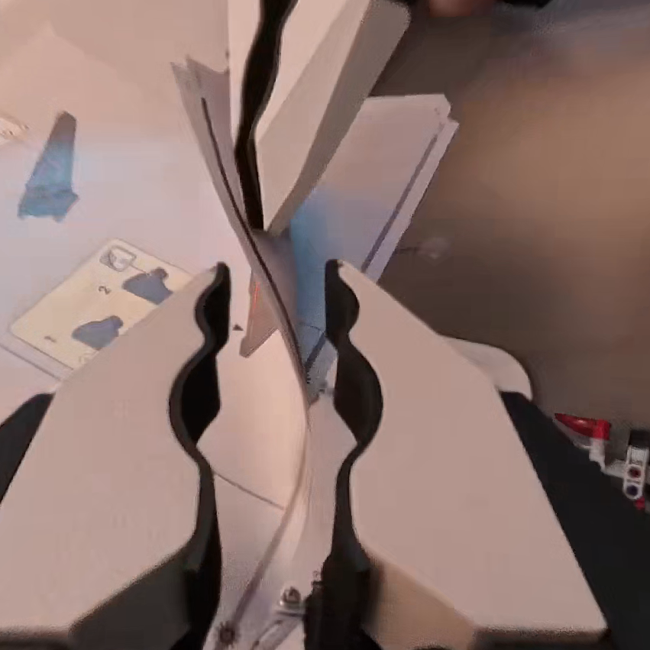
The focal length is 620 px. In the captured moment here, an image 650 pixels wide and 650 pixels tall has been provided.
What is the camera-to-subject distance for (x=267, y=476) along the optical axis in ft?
0.542

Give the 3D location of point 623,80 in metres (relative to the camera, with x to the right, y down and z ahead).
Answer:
(0.163, -0.135, 0.361)

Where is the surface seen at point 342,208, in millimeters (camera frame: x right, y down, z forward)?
(5, -44, 240)

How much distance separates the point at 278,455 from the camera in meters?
0.168

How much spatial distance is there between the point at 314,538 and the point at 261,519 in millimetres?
233

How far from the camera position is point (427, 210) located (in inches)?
16.24

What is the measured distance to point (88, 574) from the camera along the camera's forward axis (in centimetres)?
6.5

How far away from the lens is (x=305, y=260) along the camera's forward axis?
0.220m

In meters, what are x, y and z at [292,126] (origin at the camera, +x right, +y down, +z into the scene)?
(-0.009, -0.047, 0.147)

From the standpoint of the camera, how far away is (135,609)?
2.53 inches

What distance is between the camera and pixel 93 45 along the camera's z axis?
0.829 feet

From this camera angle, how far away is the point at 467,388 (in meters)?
0.097

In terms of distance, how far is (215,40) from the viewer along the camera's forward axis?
0.266 metres
